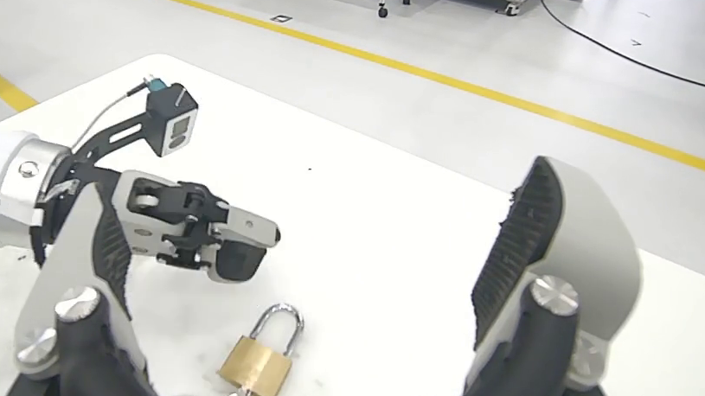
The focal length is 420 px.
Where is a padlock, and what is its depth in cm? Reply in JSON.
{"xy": [255, 369], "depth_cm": 30.0}
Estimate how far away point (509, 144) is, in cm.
179.7
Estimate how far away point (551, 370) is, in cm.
6.8
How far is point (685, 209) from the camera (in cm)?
145.6
